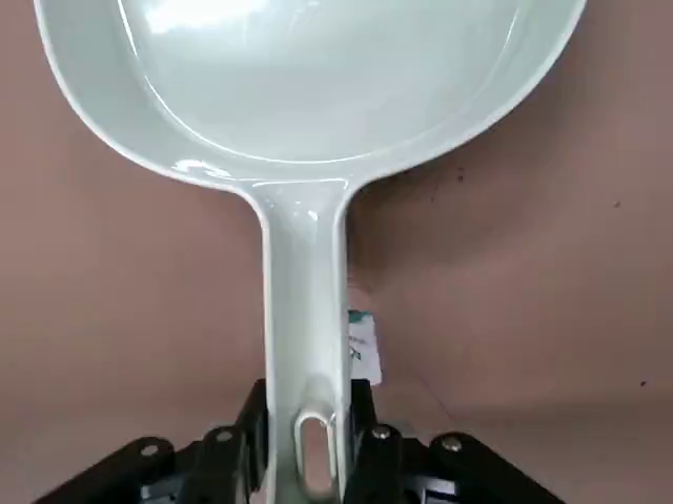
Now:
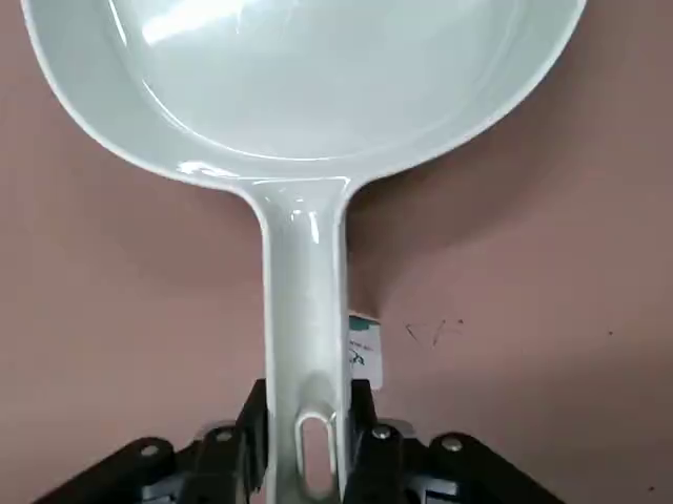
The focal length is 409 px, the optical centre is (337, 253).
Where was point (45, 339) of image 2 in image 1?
[39, 166]
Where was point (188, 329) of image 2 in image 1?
hidden
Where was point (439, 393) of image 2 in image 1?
[431, 256]
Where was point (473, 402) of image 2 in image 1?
[466, 270]
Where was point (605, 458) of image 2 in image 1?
[597, 345]
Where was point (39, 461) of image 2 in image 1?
[22, 297]
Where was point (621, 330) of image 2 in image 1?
[630, 202]
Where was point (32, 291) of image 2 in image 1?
[29, 112]
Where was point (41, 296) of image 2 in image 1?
[38, 119]
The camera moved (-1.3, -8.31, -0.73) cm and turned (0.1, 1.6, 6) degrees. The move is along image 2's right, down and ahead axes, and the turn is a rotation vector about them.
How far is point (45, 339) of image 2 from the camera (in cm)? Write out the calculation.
Same point in image 1: (39, 166)
Lens distortion: small
Corrected for the turn = (39, 166) rotated by (-0.1, -1.6, -6) degrees = (14, 198)
Disparity in y = 198 - 339 = -141 px
Pixels from centre = 198 - 253 = -55 px
Depth = (focal length · move down - pixels from centre · move ahead) / disparity = (409 · (-8.31) - (-55) · (-0.73)) / (-141) = (-3398.79 - 40.15) / (-141) = -3438.94 / (-141) = 24.4 cm
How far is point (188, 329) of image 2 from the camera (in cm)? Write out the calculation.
Same point in image 1: hidden, so can't triangulate
Depth by eye ≈ 23.4 cm
